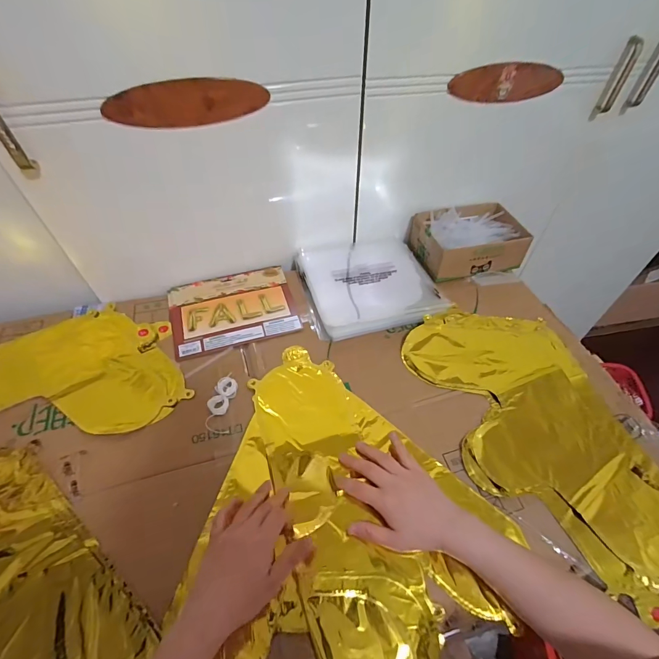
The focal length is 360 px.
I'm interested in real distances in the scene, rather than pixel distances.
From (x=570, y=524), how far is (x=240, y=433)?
423 mm

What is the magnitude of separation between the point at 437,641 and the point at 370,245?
0.620 m

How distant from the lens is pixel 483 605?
35.6 centimetres

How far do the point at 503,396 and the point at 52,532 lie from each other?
1.907 feet

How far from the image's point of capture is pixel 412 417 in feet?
1.639

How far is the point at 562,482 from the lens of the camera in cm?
43.2

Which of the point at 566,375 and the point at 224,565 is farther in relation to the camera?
the point at 566,375

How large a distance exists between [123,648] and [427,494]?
33.4 cm

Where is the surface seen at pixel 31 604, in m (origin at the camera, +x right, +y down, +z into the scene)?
(-0.294, 0.274, 0.363)

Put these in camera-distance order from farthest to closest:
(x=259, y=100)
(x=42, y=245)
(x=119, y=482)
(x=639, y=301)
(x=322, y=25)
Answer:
1. (x=639, y=301)
2. (x=322, y=25)
3. (x=42, y=245)
4. (x=259, y=100)
5. (x=119, y=482)

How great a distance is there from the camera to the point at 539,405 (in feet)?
1.638

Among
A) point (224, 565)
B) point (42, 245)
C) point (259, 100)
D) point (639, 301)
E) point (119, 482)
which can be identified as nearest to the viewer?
point (224, 565)

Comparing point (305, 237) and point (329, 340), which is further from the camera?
point (305, 237)

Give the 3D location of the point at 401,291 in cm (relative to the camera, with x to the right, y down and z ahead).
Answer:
(15.8, -7.9, 77.6)

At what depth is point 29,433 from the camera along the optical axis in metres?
0.486

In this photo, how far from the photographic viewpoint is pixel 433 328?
583 millimetres

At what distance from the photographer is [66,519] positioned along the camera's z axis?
41.3 cm

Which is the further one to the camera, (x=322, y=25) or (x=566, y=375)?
(x=322, y=25)

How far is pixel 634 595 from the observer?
0.375m

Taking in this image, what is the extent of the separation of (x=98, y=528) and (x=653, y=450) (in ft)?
2.307

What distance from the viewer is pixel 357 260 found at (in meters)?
0.757

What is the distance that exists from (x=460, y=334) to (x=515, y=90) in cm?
40.4

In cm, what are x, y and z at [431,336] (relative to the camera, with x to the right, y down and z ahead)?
(16.6, 1.4, 57.3)
